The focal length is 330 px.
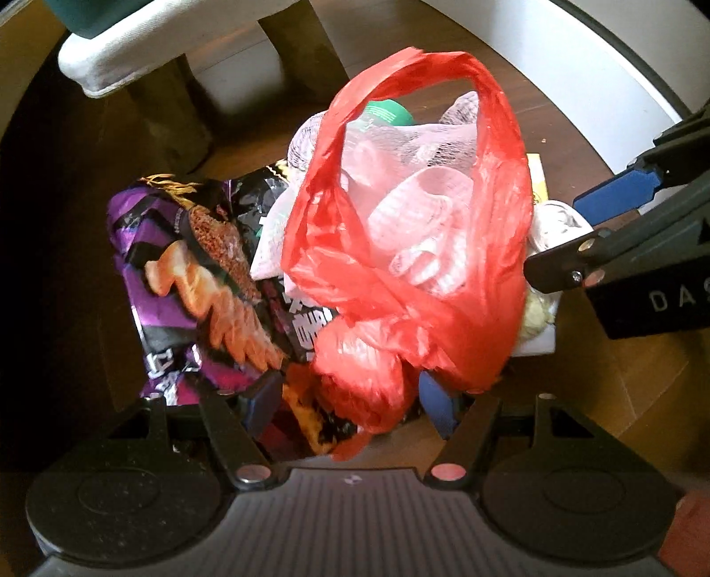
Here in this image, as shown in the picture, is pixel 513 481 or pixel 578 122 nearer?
pixel 513 481

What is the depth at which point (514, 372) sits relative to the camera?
206 mm

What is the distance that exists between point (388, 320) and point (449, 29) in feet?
1.311

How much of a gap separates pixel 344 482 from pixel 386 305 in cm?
6.4

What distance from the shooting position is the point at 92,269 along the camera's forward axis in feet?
0.903

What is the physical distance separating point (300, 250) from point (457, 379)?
0.073 metres

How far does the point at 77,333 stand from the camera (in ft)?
0.858

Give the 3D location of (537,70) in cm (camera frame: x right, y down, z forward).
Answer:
(18.2, -22.6, 23.6)

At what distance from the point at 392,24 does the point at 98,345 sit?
49.1cm

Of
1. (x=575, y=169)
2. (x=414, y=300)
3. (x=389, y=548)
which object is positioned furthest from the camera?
(x=575, y=169)

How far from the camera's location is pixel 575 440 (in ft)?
0.200

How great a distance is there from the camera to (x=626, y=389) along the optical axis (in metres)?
0.191

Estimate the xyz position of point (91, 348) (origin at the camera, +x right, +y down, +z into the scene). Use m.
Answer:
(-0.264, 0.051, 0.256)

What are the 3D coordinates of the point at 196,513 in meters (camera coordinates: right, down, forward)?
(-0.027, 0.038, 0.045)

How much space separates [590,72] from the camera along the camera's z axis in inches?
6.79

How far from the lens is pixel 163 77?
0.664 ft

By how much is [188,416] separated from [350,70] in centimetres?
34.9

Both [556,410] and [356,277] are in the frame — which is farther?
[356,277]

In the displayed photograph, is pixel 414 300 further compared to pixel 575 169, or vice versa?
pixel 575 169

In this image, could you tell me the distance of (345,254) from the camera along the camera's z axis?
0.353 feet

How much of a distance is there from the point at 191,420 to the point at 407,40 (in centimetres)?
41.3

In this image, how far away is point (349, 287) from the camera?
11.1 centimetres

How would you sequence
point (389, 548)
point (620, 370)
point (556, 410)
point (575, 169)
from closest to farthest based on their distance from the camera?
point (389, 548) < point (556, 410) < point (620, 370) < point (575, 169)
